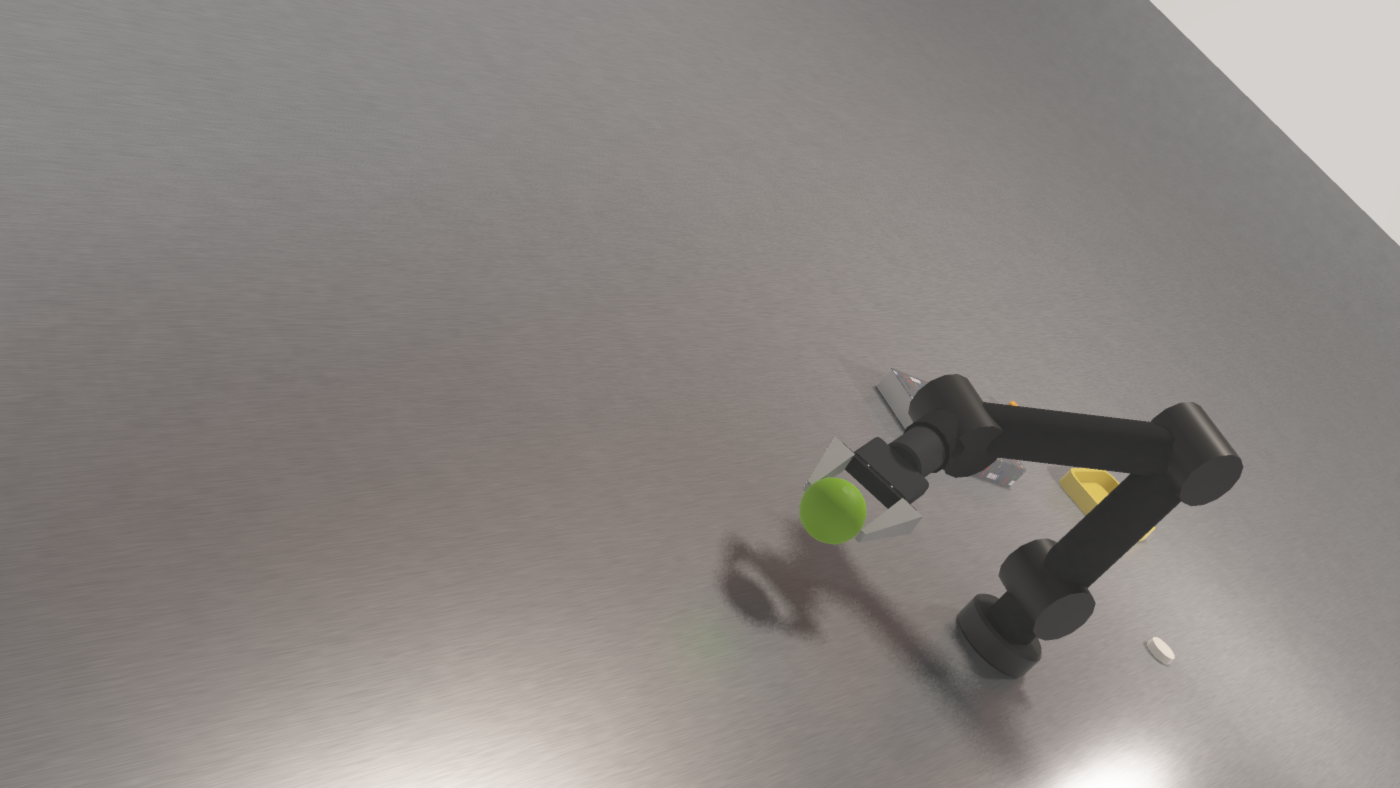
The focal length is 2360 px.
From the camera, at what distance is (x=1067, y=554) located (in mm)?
2663

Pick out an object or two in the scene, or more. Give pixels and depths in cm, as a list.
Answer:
- cap [1160, 650]: 307.7 cm

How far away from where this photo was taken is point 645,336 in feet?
8.982

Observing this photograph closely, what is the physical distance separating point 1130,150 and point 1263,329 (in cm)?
68.8

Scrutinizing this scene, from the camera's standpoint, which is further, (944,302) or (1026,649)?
(944,302)

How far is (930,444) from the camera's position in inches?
100.49

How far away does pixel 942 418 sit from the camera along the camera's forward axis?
258.8cm

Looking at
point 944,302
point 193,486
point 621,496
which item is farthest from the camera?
point 944,302

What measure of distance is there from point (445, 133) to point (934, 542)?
0.765 meters

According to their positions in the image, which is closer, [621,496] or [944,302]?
[621,496]

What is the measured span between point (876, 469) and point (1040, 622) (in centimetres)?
31.1

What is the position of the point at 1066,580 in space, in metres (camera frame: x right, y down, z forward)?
(0.413, 0.210, 2.664)

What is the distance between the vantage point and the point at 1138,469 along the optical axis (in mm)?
2612

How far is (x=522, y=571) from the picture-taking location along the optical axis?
213.6 centimetres

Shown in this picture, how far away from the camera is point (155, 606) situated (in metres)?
1.734

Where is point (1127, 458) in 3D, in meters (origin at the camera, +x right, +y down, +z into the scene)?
(0.471, 0.071, 2.604)

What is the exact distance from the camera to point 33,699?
1570mm

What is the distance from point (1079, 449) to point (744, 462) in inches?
14.66
